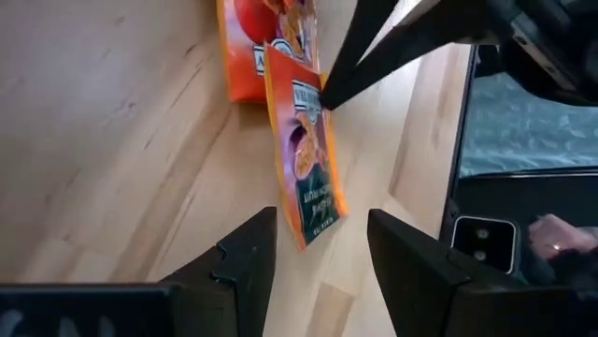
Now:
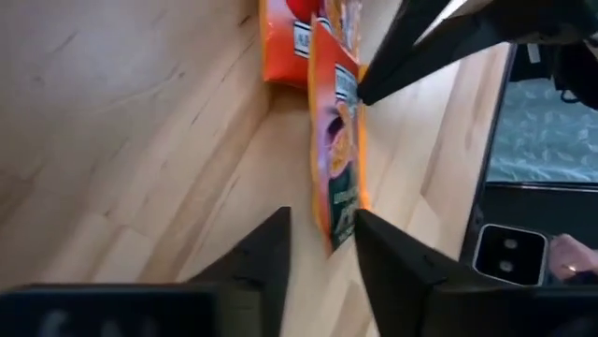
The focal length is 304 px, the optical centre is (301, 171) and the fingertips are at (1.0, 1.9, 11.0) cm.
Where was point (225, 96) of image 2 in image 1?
[176, 120]
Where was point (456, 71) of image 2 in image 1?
[417, 70]
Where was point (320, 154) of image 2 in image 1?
[285, 160]
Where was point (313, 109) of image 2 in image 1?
[274, 121]
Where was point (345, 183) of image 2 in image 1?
[314, 183]
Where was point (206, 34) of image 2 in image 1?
[153, 65]
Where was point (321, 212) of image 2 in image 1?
[291, 210]
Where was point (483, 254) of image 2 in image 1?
[457, 245]
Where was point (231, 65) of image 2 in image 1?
[181, 90]
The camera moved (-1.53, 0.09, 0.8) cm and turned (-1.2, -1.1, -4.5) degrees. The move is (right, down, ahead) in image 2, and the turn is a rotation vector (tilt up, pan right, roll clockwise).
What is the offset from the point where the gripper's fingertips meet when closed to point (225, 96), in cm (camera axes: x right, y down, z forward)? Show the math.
Match in image 1: (176, 120)
Lens distortion: small
Corrected for the turn = (176, 120) rotated by (1.2, 1.1, 4.5) degrees = (187, 104)
Parallax in x = 187 - 225 = -38 px
Pixels from centre = 187 - 301 = -114 px
Depth = (focal length × move right - pixels from centre × move ahead) / parallax = (304 × (-1.53) - (-114) × 0.8) / (-38) = (-465.12 - (-91.2)) / (-38) = -373.92 / (-38) = 9.8 cm
Right of the camera = (x - centre x) × depth / focal length = (225 - 301) × 9.8 / 304 = -2.5 cm
Down from the camera = (y - centre y) × depth / focal length = (96 - 171) × 9.8 / 304 = -2.4 cm
From the fingertips = (right, down, depth) - fingertips = (-2.5, -2.4, 9.8) - (1.0, 1.9, 11.0) = (-3.5, -4.3, -1.2) cm
Between the fingers? no
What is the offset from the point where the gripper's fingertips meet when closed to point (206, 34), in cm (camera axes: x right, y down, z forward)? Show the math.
Match in image 1: (153, 65)
Lens distortion: small
Corrected for the turn = (153, 65) rotated by (1.2, 1.1, 4.5) degrees = (168, 48)
Parallax in x = 168 - 206 = -38 px
Pixels from centre = 168 - 301 = -133 px
Depth = (focal length × move right - pixels from centre × move ahead) / parallax = (304 × (-1.53) - (-133) × 0.8) / (-38) = (-465.12 - (-106.4)) / (-38) = -358.72 / (-38) = 9.4 cm
Right of the camera = (x - centre x) × depth / focal length = (206 - 301) × 9.4 / 304 = -2.9 cm
Down from the camera = (y - centre y) × depth / focal length = (34 - 171) × 9.4 / 304 = -4.2 cm
From the fingertips = (right, down, depth) - fingertips = (-2.9, -4.2, 9.4) - (1.0, 1.9, 11.0) = (-3.9, -6.1, -1.6) cm
Between the fingers? no
